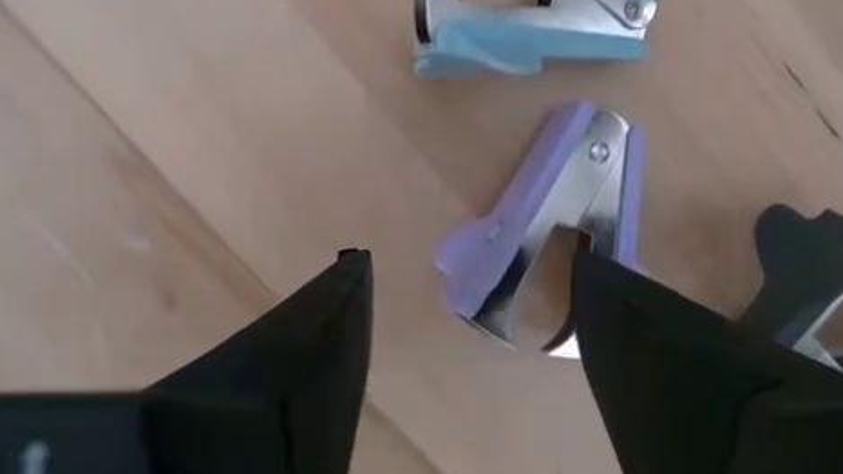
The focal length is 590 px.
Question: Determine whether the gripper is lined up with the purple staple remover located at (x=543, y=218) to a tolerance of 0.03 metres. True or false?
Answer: true

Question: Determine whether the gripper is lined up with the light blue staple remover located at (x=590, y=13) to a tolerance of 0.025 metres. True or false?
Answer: false

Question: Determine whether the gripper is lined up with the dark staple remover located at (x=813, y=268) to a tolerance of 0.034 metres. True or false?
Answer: false

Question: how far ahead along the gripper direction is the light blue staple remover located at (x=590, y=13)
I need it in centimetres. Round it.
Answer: around 3 centimetres

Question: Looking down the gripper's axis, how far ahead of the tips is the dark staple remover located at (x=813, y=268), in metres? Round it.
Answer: around 0.02 metres

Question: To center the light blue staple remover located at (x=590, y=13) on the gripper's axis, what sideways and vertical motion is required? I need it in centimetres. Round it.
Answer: right by 2 centimetres, then up by 5 centimetres

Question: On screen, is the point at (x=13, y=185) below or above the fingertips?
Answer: above

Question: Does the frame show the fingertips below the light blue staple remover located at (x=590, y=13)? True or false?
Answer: true

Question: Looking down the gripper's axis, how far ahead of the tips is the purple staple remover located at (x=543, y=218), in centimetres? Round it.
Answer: around 2 centimetres

